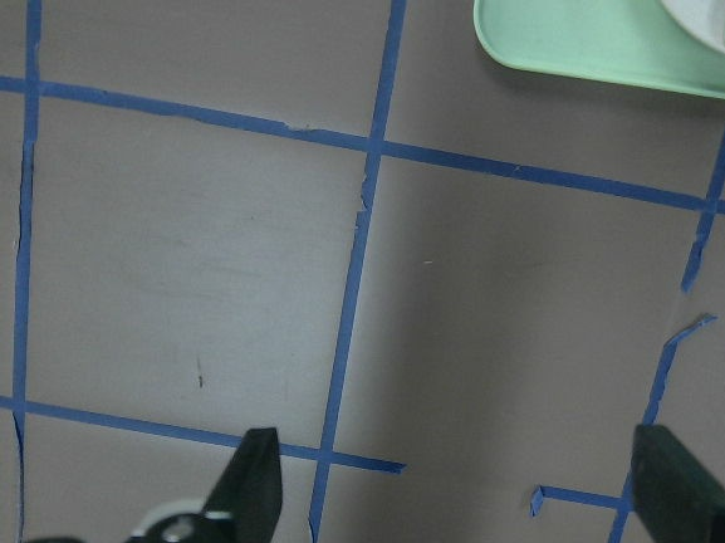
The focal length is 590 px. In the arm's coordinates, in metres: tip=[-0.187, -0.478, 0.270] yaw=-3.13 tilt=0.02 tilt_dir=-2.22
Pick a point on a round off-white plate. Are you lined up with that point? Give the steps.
Round off-white plate: pixel (708, 25)
Going straight down, the gripper lands at: (432, 282)
Offset right in the image ≈ 0.183 m
Offset up in the image ≈ 0.168 m
Image right, in the arm's axes = (cos(yaw), sin(yaw)) = (cos(-3.13), sin(-3.13)) = (-1.000, -0.012)
Image up, in the arm's axes = (-sin(yaw), cos(yaw)) = (0.012, -1.000)
Move = offset right × image right + offset up × image up = 0.183 × (-1.000, -0.012) + 0.168 × (0.012, -1.000) = (-0.181, -0.170) m
Target = tip + move = (-0.187, -0.478) + (-0.181, -0.170) = (-0.368, -0.648) m
Length of the move = √((-0.181)² + (-0.170)²) = 0.248 m
Lined up (within 0.02 m)? 0.248 ≥ 0.02, so no
